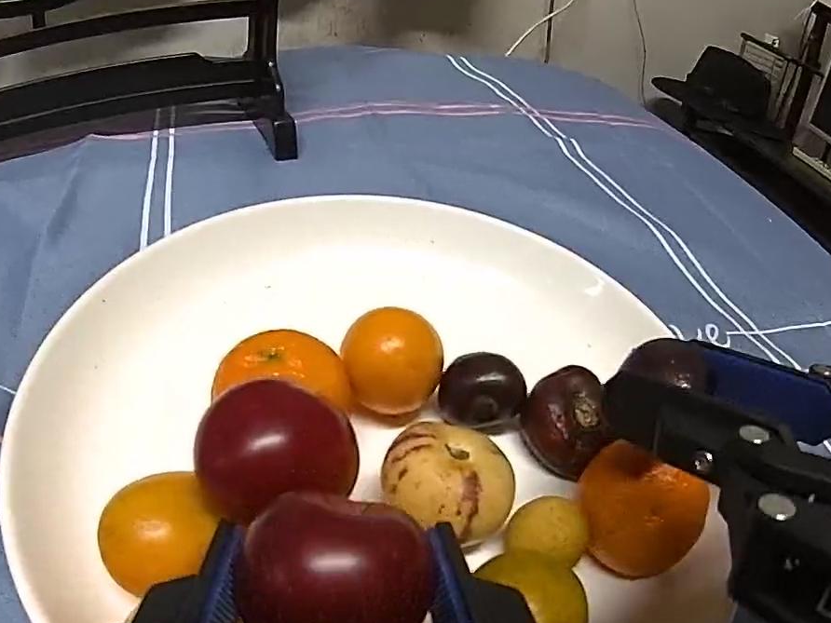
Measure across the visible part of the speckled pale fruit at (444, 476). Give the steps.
Actual size ~ 4.0 cm
Edges: (388, 451), (512, 506)
Size in the image = sqrt((512 - 388)**2 + (506 - 451)**2) = 136 px
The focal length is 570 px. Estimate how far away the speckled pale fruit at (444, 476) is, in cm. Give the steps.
Depth = focal length * actual size / size in the image = 570 * 4.0 / 136 = 16.8 cm
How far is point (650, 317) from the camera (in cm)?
21.8
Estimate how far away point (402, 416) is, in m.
0.21
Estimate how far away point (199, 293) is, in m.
0.24
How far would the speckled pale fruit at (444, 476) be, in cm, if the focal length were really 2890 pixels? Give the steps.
Depth = focal length * actual size / size in the image = 2890 * 4.0 / 136 = 85.0 cm
